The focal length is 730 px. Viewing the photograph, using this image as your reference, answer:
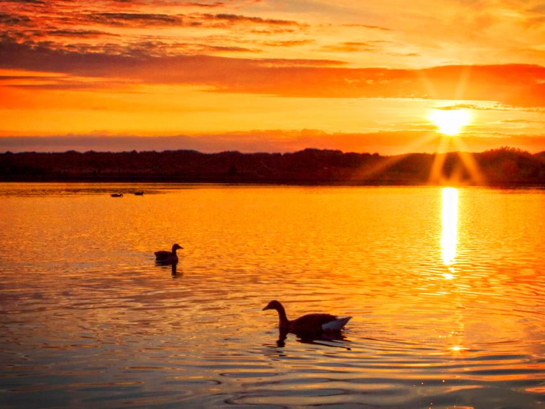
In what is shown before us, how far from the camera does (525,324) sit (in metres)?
15.4

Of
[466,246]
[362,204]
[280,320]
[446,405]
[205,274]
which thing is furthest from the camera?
[362,204]

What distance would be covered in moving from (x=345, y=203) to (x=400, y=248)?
35211mm

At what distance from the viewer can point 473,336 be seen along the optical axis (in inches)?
563

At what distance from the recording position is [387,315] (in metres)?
16.3

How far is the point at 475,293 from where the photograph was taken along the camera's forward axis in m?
19.4

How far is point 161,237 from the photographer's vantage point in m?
35.2

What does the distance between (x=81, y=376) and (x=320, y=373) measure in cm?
378

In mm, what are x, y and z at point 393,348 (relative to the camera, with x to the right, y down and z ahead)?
(2208, 2623, 13235)

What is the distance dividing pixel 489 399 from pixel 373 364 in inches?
91.3

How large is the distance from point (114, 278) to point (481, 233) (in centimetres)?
2246

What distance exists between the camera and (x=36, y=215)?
156ft

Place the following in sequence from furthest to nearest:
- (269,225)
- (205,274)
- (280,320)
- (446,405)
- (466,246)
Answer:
(269,225)
(466,246)
(205,274)
(280,320)
(446,405)

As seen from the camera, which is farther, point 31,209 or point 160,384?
point 31,209

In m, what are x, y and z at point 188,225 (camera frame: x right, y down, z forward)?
(-4.77, 1.20, 41.44)

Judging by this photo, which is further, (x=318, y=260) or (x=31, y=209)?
(x=31, y=209)

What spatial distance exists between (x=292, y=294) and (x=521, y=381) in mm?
8880

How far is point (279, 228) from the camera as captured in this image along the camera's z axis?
39000mm

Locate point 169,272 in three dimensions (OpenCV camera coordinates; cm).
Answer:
(-331, 219, 2339)

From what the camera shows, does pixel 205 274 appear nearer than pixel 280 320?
No

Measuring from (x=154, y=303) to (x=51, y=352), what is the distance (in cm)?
492

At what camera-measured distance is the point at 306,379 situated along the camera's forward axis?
37.1 feet

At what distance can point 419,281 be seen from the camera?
2124cm
